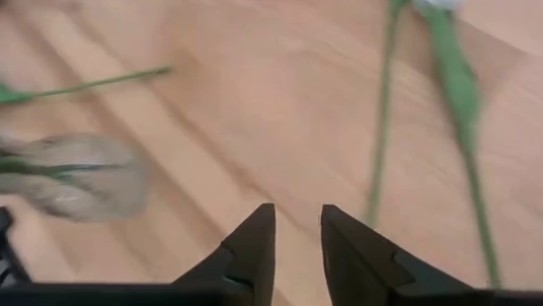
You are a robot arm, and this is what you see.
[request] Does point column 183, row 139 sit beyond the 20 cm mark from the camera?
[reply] yes
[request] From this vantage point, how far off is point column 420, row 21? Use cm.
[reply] About 24.6 cm from the camera.
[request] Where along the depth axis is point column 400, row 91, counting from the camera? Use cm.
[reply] I'd say 24.1 cm.
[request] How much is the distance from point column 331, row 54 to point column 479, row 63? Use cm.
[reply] Roughly 10.5 cm.
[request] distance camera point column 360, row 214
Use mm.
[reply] I'd say 234 mm.
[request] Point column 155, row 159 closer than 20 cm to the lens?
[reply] no
